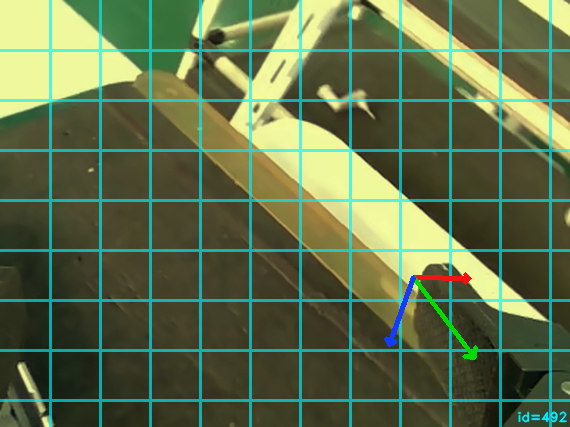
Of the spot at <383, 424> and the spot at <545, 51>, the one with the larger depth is the spot at <545, 51>.
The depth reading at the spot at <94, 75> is 24.0 inches.
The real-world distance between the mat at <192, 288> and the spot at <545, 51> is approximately 29.9 inches.
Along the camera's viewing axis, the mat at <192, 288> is 13.2 inches out.
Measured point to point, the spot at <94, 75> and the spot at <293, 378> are 16.2 inches apart.
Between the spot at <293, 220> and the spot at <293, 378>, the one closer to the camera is the spot at <293, 378>.
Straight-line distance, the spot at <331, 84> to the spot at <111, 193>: 42.8 inches.
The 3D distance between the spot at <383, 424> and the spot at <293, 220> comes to 5.3 inches.
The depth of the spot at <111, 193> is 13.8 inches.
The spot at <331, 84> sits 54.6 inches from the camera.
